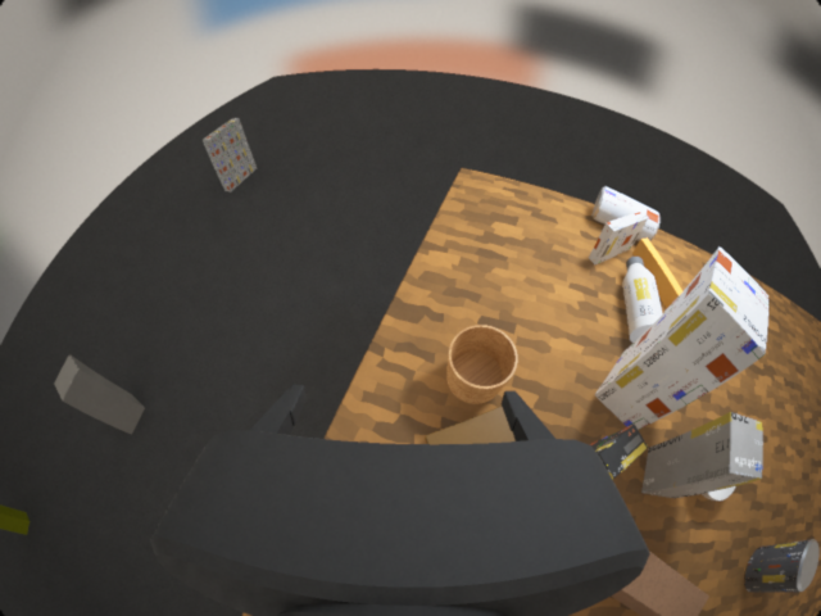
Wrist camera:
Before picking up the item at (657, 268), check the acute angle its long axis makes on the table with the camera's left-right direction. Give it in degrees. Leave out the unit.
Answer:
81
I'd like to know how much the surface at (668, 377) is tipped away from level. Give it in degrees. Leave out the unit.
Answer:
90
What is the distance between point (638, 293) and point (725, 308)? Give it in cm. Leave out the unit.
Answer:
22.8
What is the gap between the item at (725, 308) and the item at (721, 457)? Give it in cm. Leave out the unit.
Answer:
3.3
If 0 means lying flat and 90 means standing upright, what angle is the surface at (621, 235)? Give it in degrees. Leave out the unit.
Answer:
89
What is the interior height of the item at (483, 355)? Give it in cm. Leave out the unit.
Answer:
5.4
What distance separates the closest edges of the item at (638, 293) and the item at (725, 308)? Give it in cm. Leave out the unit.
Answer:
2.0
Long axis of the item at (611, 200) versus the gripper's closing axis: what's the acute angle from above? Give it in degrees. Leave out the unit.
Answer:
29
